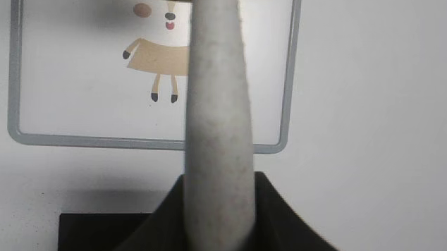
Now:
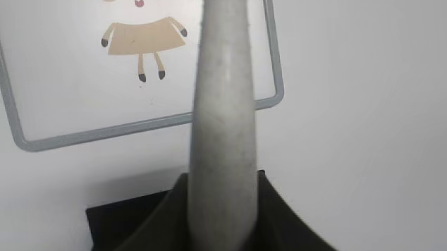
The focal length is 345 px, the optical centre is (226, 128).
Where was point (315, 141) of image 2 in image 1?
[305, 196]
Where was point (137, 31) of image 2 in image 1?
[160, 51]
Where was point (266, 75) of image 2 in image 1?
[273, 123]
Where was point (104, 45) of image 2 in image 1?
[125, 57]
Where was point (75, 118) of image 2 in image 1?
[77, 121]
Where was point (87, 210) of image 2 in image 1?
[61, 215]
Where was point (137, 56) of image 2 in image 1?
[154, 75]
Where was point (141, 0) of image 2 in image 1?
[172, 23]
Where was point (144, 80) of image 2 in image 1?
[155, 100]
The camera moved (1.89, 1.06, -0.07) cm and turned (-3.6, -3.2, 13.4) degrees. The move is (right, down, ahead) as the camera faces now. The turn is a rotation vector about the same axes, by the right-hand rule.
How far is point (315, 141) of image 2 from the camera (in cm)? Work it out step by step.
Match in image 1: (305, 196)
Lens distortion: small
Without the rotation = (305, 196) rotated by (3.6, 3.2, -13.4) degrees = (336, 152)
Shift in x = 336 - 315 = 21 px
Pixels from centre = 336 - 226 = 110 px
Depth = (focal length * move right - pixels from centre * move ahead) / shift = (345 * 1.89 - 110 * (-0.07)) / 21 = (652.05 - (-7.7)) / 21 = 659.75 / 21 = 31.4 cm
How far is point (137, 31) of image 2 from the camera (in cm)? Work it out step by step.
Match in image 1: (160, 51)
Lens distortion: small
Without the rotation = (160, 51) rotated by (3.6, 3.2, -13.4) degrees = (160, 44)
Shift in x = 160 - 137 = 23 px
Pixels from centre = 160 - 226 = -66 px
Depth = (focal length * move right - pixels from centre * move ahead) / shift = (345 * 1.89 - (-66) * (-0.07)) / 23 = (652.05 - 4.62) / 23 = 647.43 / 23 = 28.1 cm
